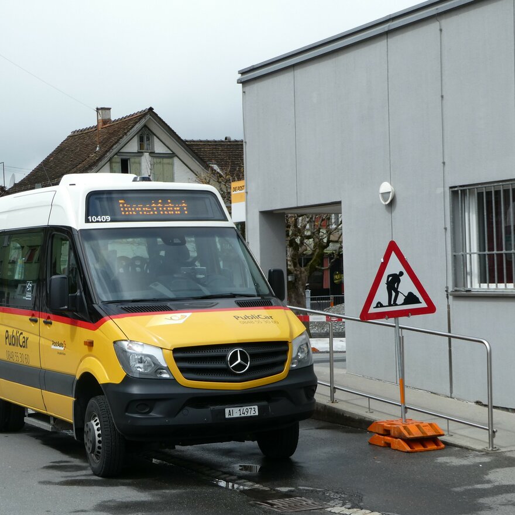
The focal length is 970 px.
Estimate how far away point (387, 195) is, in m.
13.172
